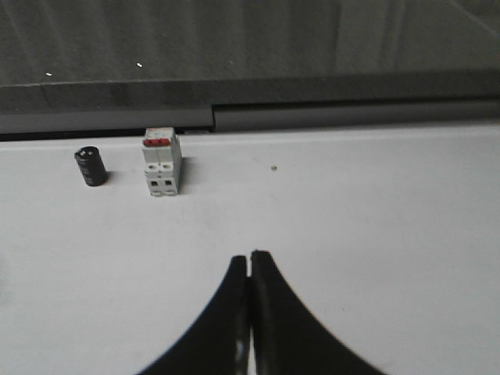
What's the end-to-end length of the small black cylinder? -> 5.1 cm.
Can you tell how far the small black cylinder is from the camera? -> 48.8 cm.
